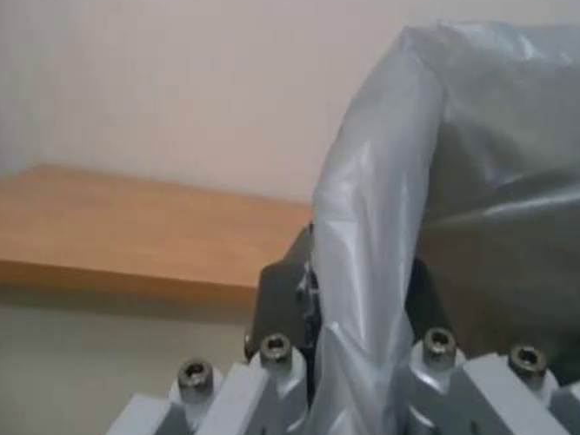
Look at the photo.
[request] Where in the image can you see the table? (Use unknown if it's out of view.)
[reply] (87, 225)
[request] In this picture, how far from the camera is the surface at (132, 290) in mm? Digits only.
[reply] 328
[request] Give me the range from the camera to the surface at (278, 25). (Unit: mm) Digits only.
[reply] 622
